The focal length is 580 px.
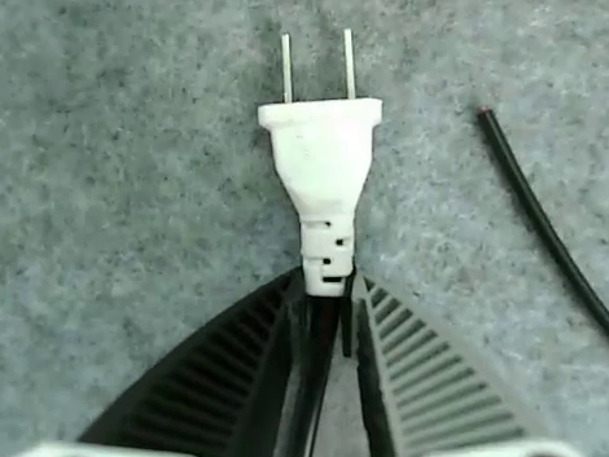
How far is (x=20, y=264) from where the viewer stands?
4.81 inches

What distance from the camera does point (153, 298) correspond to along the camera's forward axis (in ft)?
0.394

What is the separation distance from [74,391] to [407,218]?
75 mm

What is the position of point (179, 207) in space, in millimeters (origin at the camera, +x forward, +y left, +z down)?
(119, 25, -4)

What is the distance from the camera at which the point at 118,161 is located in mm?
120

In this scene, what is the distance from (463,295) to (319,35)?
0.195 feet

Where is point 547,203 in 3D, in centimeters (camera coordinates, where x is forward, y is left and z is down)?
(11.3, -4.8, -0.5)

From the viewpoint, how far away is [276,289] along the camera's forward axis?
11.5 centimetres

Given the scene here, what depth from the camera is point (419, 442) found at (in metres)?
0.081

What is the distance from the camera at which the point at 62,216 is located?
0.121m

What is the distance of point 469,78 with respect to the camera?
11.4cm

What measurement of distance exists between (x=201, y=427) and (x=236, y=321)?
0.025 m

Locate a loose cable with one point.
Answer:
(548,242)

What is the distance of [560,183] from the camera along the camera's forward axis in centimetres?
11.3

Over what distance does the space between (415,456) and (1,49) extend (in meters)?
0.110

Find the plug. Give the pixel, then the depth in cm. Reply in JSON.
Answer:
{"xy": [318, 157], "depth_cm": 10.9}
